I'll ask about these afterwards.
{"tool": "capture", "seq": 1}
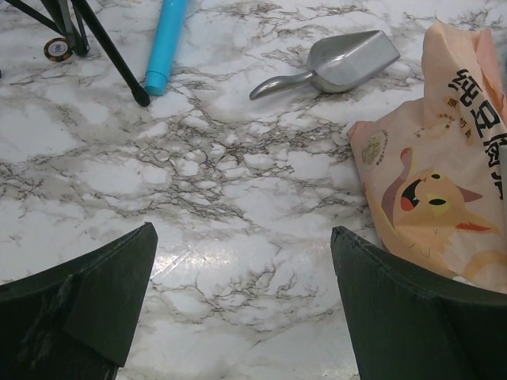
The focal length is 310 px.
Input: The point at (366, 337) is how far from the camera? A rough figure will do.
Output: I'd say 10 cm.
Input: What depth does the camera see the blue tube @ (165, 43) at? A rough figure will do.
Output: 42 cm, roughly.
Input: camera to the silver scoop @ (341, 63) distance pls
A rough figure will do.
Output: Maybe 45 cm.
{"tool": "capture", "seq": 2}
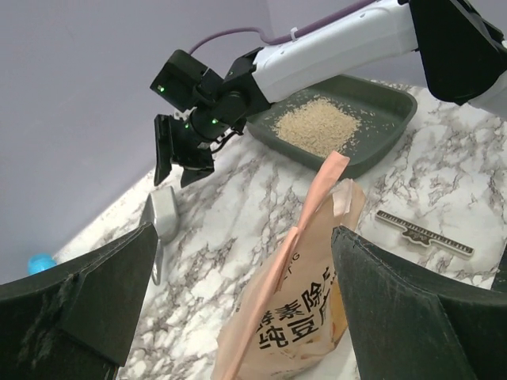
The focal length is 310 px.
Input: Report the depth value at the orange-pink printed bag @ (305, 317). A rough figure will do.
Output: About 28 cm from the camera.
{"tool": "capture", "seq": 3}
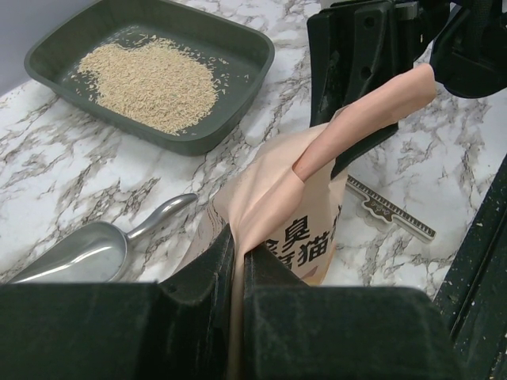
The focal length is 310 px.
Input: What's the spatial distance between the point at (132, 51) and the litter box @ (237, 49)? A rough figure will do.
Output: Roughly 20 cm.
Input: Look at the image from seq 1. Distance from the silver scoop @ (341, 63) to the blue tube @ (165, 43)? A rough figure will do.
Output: Estimated: 25 cm.
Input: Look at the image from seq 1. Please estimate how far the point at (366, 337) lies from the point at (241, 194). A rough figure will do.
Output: Somewhere around 31 cm.
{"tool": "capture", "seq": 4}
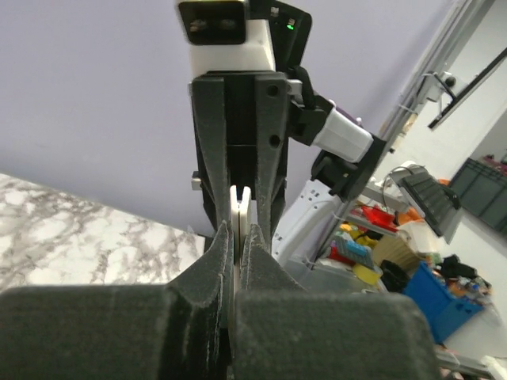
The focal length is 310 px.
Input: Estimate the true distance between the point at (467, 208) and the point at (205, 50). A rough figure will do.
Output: I'd say 268 cm.
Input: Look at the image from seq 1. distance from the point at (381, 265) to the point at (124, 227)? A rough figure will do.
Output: Looks like 35 cm.
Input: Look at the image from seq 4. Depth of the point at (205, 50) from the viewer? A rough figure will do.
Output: Close to 21 cm.
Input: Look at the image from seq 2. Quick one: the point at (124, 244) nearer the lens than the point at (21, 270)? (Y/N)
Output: Y
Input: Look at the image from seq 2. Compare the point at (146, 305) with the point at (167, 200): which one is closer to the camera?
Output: The point at (146, 305), by the look of it.
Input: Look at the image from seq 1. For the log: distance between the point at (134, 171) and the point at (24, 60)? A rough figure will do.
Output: Estimated: 24 cm.
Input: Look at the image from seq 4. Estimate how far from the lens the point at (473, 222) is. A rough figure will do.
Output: I'd say 235 cm.
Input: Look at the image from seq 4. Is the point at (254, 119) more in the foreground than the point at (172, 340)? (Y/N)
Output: N
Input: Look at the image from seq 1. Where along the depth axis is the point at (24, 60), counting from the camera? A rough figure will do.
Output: The depth is 44 cm.
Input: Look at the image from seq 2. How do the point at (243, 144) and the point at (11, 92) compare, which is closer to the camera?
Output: Should be the point at (11, 92).
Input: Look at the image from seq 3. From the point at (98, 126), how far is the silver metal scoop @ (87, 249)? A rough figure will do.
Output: Roughly 21 cm in a straight line.
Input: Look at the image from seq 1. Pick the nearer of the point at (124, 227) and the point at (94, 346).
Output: The point at (94, 346) is in front.
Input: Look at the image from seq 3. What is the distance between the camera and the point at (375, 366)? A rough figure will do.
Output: I'd say 3 cm.
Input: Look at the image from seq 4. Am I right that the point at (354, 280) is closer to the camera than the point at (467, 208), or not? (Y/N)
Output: Y
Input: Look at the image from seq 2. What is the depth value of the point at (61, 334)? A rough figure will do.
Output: It's 8 cm away.
